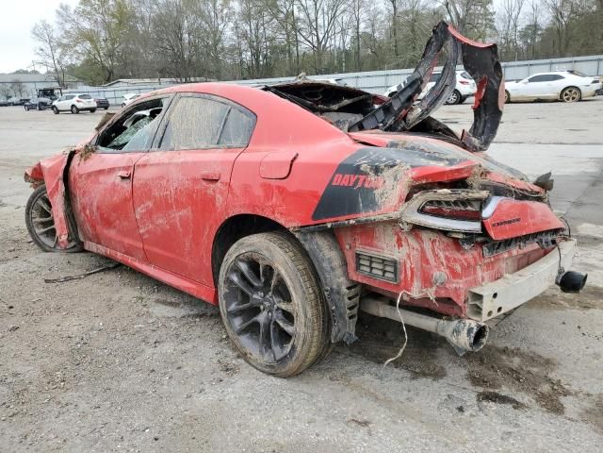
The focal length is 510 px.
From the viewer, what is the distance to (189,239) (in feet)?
10.9

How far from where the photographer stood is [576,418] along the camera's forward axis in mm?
2475

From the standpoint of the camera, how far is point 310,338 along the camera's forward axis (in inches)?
105

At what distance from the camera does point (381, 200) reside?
2.31 metres

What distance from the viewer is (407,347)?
10.6 feet

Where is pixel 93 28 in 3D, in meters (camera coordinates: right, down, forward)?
(-31.68, -30.10, 77.38)

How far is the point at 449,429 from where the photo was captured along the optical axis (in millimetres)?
2420

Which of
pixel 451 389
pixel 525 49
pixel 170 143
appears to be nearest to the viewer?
pixel 451 389

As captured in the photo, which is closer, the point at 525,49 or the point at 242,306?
the point at 242,306

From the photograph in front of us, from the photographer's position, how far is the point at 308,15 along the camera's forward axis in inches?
2438

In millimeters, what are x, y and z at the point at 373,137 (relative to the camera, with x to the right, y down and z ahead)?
(390, -481, 2744)

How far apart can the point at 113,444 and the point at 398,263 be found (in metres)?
1.59

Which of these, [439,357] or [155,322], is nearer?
[439,357]

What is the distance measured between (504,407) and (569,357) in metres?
0.77

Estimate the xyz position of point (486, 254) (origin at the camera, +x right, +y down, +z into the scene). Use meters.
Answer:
(0.86, 0.13, 2.37)

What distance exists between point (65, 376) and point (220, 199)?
4.55 ft

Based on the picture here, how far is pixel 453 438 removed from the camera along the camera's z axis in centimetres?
236

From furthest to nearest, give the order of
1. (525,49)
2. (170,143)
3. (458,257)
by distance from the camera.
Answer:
1. (525,49)
2. (170,143)
3. (458,257)

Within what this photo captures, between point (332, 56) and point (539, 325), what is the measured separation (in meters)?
63.3

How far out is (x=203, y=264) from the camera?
3.29 metres

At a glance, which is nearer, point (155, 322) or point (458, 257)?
point (458, 257)

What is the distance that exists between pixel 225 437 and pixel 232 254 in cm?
102

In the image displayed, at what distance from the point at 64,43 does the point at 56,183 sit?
8745cm
